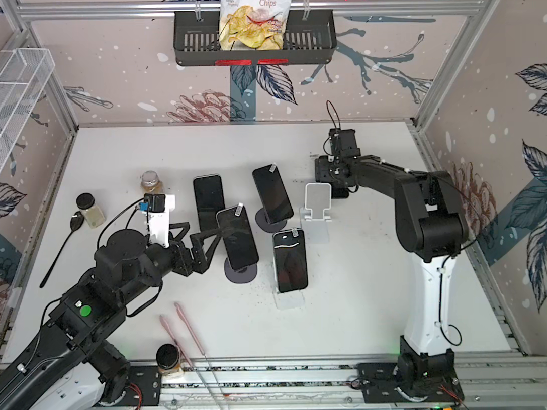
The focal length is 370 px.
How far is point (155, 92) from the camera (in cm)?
118.9
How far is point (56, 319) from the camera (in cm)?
51.4
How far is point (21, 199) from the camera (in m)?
1.003
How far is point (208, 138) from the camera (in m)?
1.252
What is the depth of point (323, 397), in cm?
73.4
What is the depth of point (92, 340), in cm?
51.3
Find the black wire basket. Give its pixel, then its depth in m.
(310, 37), 0.959 m
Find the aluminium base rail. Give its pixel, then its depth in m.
(319, 387), 0.757 m
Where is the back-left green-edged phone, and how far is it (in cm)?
(209, 197), 89.7 cm
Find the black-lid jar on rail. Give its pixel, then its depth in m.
(168, 354), 0.701 m
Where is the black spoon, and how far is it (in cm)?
(76, 220), 98.8 cm
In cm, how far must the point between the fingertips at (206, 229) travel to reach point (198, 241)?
10.2
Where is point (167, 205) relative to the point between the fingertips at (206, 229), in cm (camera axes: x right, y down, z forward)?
-6.4, -5.7, -7.6
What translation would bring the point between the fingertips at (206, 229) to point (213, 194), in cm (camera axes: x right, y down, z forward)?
0.8, -4.9, 18.3
